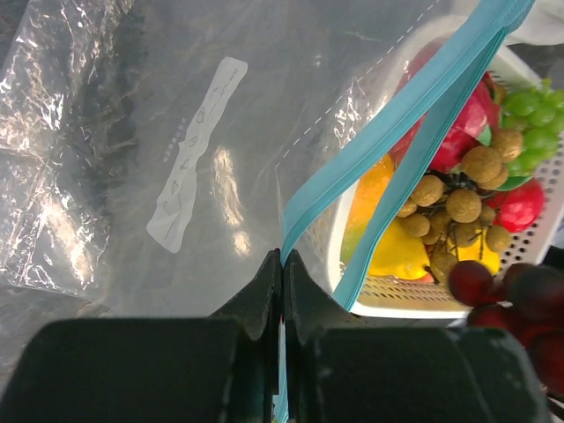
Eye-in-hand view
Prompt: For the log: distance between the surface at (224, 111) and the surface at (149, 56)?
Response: ~62 millimetres

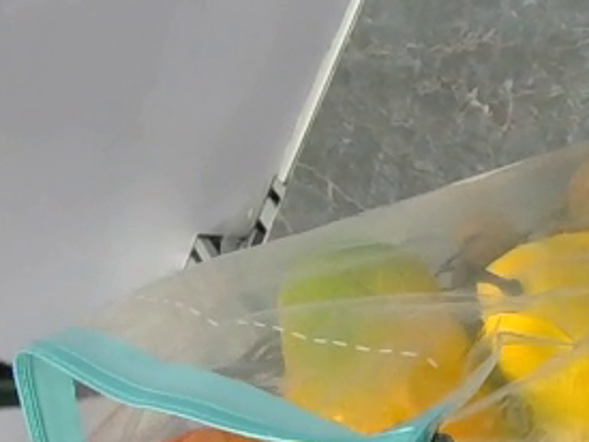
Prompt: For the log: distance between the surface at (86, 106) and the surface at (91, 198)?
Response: ~76 millimetres

